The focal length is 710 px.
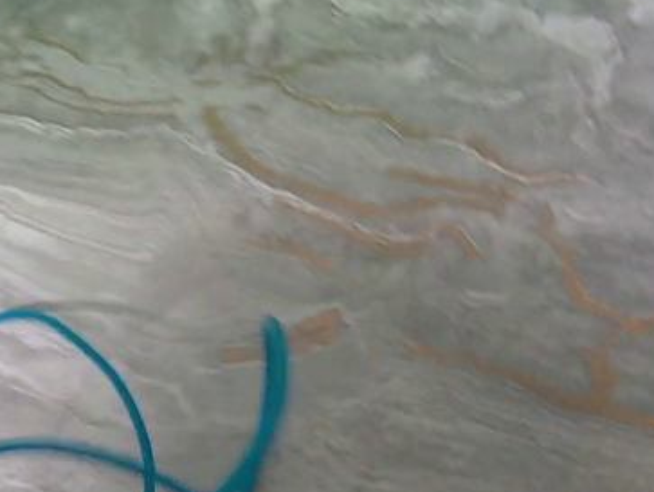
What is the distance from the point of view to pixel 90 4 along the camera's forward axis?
0.156 meters

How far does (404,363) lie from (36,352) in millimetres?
75

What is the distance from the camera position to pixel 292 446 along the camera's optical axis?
0.403 ft

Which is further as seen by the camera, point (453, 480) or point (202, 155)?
point (202, 155)

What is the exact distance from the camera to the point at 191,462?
126 mm

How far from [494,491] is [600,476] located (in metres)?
0.016

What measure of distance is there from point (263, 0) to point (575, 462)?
0.340 ft

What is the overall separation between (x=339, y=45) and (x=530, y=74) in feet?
0.116

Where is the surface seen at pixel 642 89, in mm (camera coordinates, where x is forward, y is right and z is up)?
(124, 52, 26)

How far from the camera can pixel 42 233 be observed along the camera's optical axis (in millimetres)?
145

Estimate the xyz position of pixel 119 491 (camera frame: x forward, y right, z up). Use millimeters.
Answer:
(128, -39, -47)

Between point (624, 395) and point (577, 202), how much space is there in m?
0.032

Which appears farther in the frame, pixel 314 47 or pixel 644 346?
pixel 314 47

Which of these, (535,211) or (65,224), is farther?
(65,224)

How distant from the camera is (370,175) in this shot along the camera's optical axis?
131 millimetres

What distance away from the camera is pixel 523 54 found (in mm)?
130

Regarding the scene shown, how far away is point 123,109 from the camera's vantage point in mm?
147

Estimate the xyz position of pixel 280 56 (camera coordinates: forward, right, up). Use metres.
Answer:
(0.141, -0.010, 0.037)

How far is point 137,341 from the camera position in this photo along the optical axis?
13.4 centimetres

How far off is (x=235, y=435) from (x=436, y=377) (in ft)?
0.123

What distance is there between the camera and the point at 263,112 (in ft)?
0.457
